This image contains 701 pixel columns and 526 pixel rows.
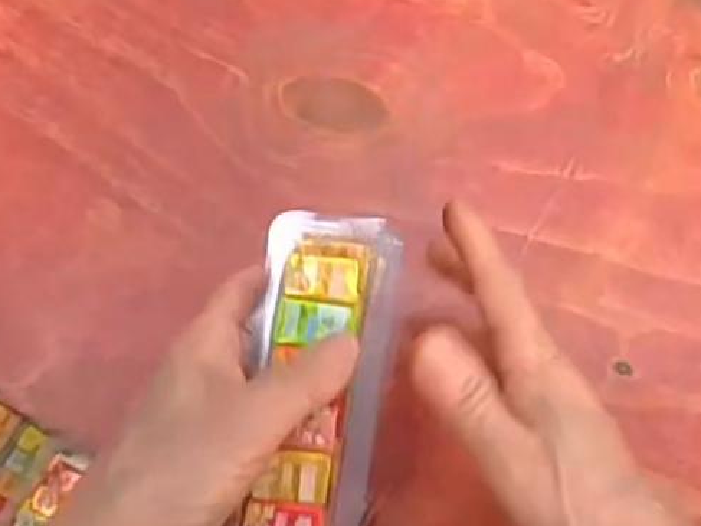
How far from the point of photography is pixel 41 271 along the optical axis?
0.40 meters

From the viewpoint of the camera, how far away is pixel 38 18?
0.44 metres

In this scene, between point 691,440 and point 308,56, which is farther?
point 308,56

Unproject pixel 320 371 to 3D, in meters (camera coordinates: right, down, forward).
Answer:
(-0.010, 0.035, 0.293)

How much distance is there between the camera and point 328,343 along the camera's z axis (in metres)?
0.30

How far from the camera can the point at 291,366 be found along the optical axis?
291mm

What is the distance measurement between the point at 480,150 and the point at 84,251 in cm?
19.3

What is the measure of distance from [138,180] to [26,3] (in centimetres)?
11.3

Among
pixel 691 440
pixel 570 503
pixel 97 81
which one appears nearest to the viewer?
pixel 570 503

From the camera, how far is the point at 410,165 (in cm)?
43.0

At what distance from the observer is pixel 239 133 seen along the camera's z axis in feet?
1.40

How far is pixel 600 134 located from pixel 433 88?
8.7 cm

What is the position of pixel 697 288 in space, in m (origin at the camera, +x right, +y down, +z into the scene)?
(0.165, 0.012, 0.414)

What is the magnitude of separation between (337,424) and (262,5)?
9.55 inches

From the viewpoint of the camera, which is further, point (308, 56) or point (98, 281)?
point (308, 56)

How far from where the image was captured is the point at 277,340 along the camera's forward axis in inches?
12.01

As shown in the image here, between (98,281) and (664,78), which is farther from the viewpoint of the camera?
(664,78)

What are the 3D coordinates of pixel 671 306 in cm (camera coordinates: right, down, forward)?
(15.1, 2.0, 41.0)

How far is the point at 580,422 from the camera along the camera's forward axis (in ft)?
0.91

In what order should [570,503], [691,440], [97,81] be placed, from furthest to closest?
[97,81]
[691,440]
[570,503]

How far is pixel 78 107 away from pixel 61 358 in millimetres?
122

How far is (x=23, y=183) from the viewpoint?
0.41 metres

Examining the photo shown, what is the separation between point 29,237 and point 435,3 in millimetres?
231
